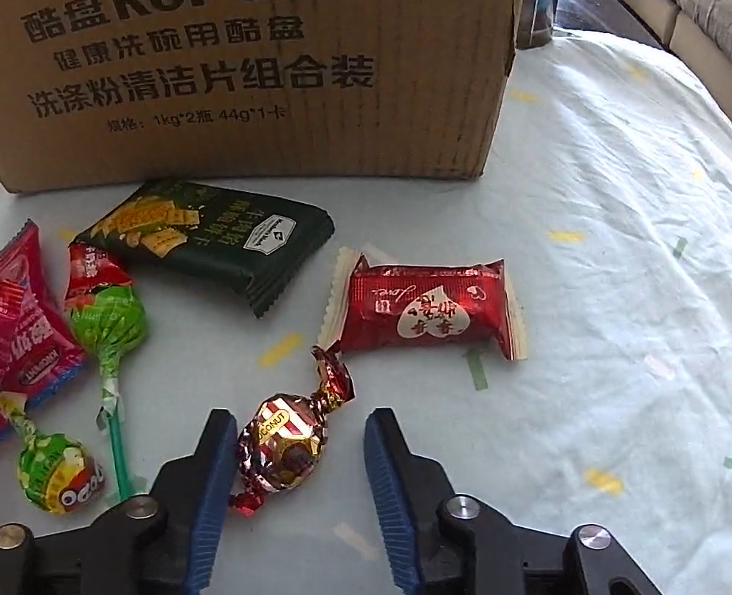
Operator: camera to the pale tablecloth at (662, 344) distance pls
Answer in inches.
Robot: 5.6 in
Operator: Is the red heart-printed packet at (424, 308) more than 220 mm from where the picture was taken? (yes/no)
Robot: no
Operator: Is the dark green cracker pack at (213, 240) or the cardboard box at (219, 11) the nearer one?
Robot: the cardboard box
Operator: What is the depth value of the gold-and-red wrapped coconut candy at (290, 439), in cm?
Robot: 10.8 cm
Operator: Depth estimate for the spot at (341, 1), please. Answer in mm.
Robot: 111 mm
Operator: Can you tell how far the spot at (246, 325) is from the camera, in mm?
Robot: 143 mm
